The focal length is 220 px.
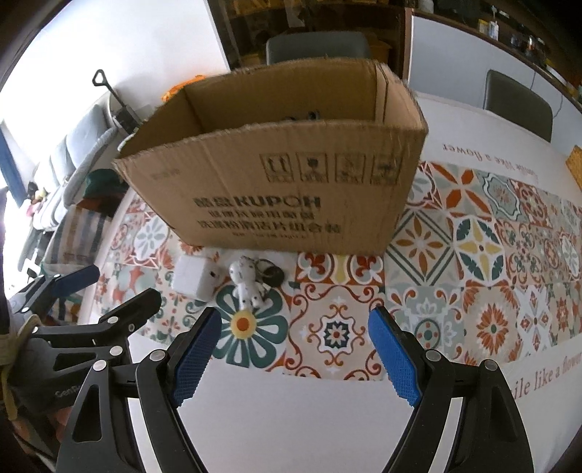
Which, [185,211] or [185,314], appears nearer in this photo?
[185,211]

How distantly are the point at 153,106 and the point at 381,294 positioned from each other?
201.6 centimetres

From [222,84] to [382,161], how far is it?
0.681 ft

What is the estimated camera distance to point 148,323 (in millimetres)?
224

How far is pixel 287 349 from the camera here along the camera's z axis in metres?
0.195

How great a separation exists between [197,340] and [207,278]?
141mm

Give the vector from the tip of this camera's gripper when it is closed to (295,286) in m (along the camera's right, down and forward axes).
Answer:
(0.000, -0.001, 0.094)

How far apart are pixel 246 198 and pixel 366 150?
92 millimetres

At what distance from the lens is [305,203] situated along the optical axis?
159 millimetres

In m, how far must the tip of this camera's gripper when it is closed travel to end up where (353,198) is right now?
0.083

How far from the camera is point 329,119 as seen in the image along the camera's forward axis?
22.8 cm

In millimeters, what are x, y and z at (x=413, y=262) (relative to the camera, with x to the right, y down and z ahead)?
(125, 12, 214)

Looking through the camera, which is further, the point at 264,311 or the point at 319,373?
the point at 264,311

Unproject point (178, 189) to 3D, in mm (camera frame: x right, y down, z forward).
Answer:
(-92, -48, 157)

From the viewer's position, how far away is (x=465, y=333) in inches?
6.64

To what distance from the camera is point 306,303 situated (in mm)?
213

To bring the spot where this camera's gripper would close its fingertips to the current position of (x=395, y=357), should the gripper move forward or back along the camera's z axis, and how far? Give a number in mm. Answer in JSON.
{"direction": "back", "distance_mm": 50}

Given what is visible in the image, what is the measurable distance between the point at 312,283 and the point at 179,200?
148mm

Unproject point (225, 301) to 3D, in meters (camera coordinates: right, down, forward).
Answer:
(-0.073, 0.054, 0.226)

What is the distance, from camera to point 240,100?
21.5 cm

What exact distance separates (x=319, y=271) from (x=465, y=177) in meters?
0.271

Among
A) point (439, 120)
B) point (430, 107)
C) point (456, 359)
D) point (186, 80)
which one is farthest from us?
point (186, 80)

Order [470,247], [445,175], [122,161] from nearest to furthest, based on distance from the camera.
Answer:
1. [122,161]
2. [470,247]
3. [445,175]

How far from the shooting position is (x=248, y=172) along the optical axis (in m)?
0.135

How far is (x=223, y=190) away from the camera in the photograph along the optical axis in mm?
155

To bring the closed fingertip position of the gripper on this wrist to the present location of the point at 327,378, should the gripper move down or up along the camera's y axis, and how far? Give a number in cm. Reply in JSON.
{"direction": "down", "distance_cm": 7.9}
